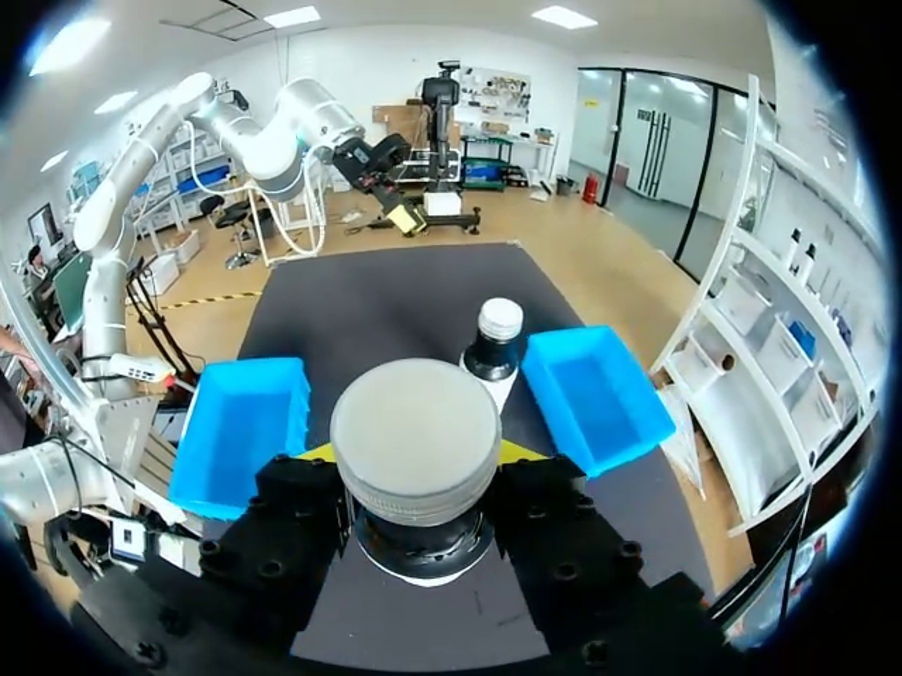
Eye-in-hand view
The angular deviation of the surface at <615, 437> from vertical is 88 degrees.
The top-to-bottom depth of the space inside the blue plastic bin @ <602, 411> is 6.8 cm.
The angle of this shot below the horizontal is 44 degrees.
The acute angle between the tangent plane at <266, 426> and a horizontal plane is 2 degrees.
